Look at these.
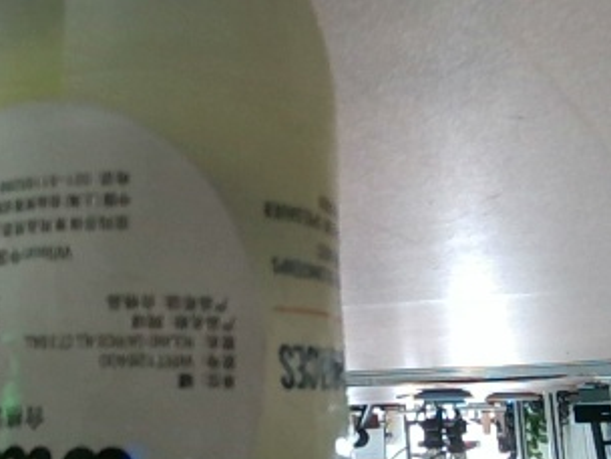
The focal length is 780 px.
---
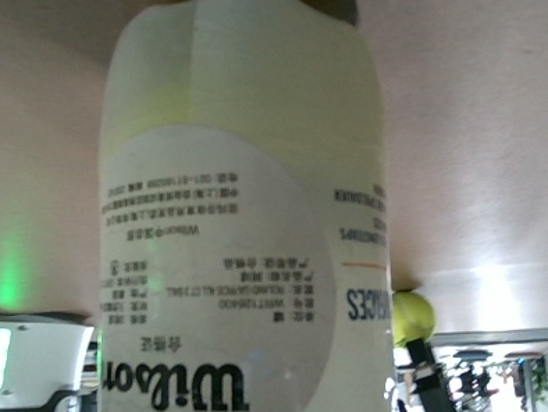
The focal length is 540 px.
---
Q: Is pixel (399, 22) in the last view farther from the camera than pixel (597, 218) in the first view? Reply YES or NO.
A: NO.
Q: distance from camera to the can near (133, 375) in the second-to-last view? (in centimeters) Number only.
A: 10.1
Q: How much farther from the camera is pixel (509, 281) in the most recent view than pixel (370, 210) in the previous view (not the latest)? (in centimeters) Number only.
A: 23.5
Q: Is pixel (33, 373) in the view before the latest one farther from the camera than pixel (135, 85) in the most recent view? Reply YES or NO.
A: NO.
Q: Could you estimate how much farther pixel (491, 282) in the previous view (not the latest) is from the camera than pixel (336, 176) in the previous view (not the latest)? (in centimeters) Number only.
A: 36.2
